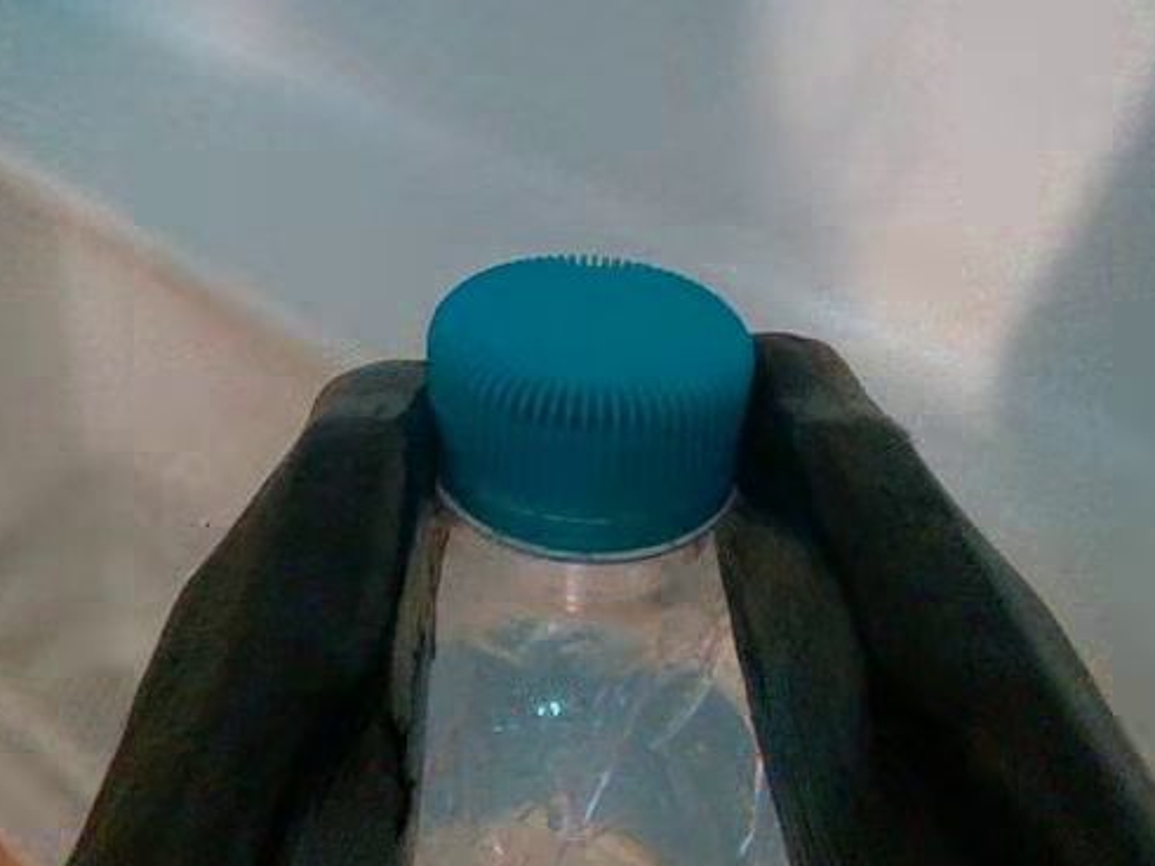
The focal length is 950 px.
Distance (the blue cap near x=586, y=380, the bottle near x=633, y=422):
0.5 cm
